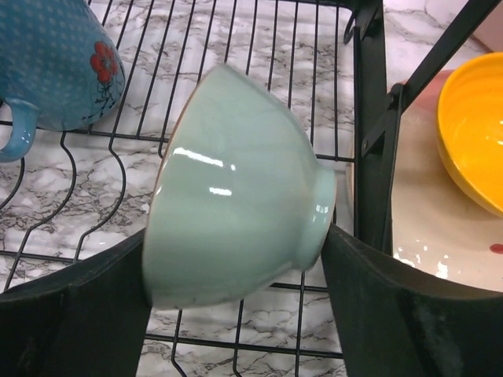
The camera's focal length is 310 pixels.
How far left or right should I steer the arm to line up with the blue mug (inches)? Digits only. Use signs: + is right.
=> -4.1
